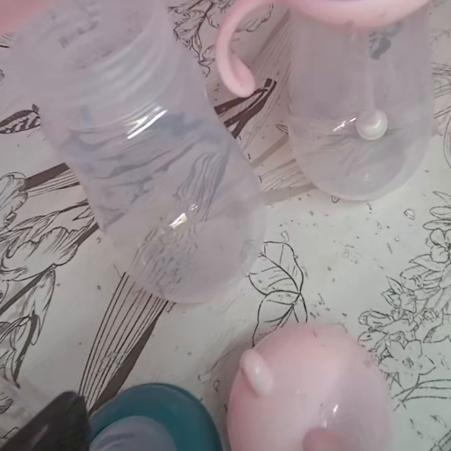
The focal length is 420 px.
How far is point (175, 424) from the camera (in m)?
0.172
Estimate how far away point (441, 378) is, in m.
0.189
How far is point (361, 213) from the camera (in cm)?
24.3
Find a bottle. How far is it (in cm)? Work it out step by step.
Location: (147, 148)
Edge pixels: (79, 180), (211, 105)
Size in the image = sqrt((211 - 79)**2 + (180 - 105)**2) = 152 px
Physical size ~ 5.3 cm
Distance = focal length * physical size / size in the image = 420 * 5.3 / 152 = 14.6 cm
